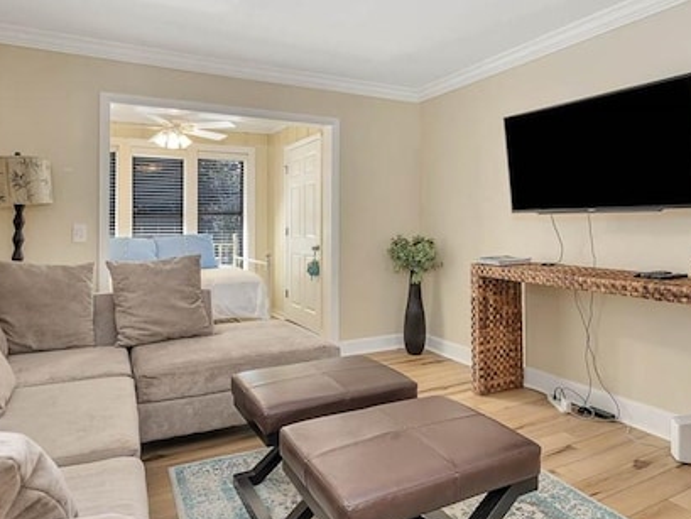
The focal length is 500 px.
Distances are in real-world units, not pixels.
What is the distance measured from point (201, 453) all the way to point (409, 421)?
1392 millimetres

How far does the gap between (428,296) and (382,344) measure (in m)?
0.62

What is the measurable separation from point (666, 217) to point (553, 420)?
4.42 feet

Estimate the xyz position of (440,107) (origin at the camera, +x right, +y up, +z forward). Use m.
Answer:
(0.85, 1.37, 4.58)

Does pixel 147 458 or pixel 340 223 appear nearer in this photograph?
pixel 147 458

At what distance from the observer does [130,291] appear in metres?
3.03

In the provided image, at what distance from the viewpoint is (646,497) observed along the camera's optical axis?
87.7 inches

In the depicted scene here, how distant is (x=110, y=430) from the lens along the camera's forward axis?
70.2 inches

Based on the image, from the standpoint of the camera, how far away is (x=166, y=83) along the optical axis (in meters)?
3.78

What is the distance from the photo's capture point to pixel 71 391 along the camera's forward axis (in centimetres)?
214

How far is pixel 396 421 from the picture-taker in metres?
1.73

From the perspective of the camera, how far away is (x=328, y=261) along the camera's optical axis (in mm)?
4537

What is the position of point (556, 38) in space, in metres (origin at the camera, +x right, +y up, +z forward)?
(1.41, 1.48, 3.41)

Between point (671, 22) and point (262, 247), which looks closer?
point (671, 22)

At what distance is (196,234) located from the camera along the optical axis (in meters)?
6.32

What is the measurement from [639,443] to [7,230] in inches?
162

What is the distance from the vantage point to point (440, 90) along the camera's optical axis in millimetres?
4547

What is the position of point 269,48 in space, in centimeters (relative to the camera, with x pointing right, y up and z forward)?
(-55, 153, 366)

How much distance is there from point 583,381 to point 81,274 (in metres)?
3.23

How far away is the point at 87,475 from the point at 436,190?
3780 millimetres

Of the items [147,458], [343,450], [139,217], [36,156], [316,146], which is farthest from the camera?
[139,217]

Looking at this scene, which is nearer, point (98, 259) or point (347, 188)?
point (98, 259)

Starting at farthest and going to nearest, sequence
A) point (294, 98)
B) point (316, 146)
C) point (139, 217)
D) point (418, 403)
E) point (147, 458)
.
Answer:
point (139, 217)
point (316, 146)
point (294, 98)
point (147, 458)
point (418, 403)
